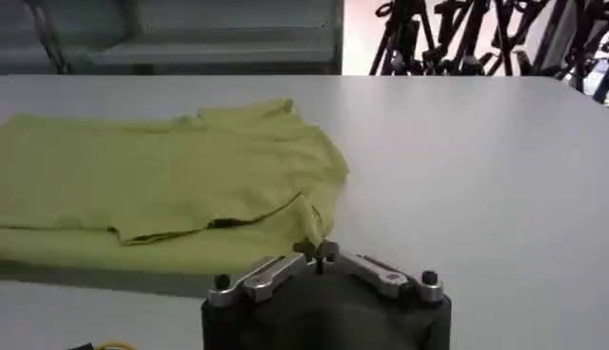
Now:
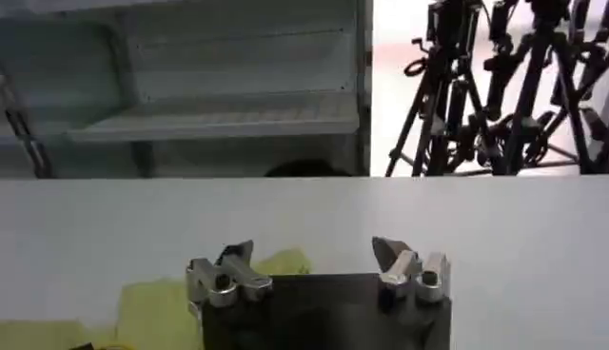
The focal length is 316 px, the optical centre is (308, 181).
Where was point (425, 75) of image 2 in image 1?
[391, 17]
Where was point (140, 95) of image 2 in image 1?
[143, 26]
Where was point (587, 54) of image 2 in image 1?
[524, 4]
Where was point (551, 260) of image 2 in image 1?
[409, 105]
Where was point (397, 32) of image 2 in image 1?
out of view
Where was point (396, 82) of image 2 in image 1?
[369, 22]
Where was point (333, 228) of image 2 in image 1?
[303, 95]
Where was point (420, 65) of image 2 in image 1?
[388, 7]
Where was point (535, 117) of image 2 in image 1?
[477, 56]
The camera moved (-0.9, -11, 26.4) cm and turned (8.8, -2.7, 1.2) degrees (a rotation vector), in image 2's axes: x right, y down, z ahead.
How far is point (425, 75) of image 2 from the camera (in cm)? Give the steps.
Match in image 1: (391, 17)
Lens distortion: small
Without the rotation = (391, 17) rotated by (-8.8, 2.7, -1.2) degrees = (398, 71)
Shift in x = 398 - 425 = -27 px
Pixels from centre = 398 - 308 = 90 px
Depth = (focal length * move right - pixels from centre * move ahead) / shift = (316 * (-0.9) - 90 * 26.4) / (-27) = (-284.4 - 2376) / (-27) = -2660.4 / (-27) = 98.5 cm
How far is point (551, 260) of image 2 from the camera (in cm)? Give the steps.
Match in image 1: (409, 105)
Lens distortion: small
Without the rotation = (409, 105) rotated by (-8.8, 2.7, -1.2) degrees = (422, 152)
Shift in x = 422 - 551 = -129 px
Pixels from centre = 422 - 308 = 114 px
Depth = (focal length * move right - pixels from centre * move ahead) / shift = (316 * (-0.9) - 114 * 26.4) / (-129) = (-284.4 - 3009.6) / (-129) = -3294 / (-129) = 25.5 cm
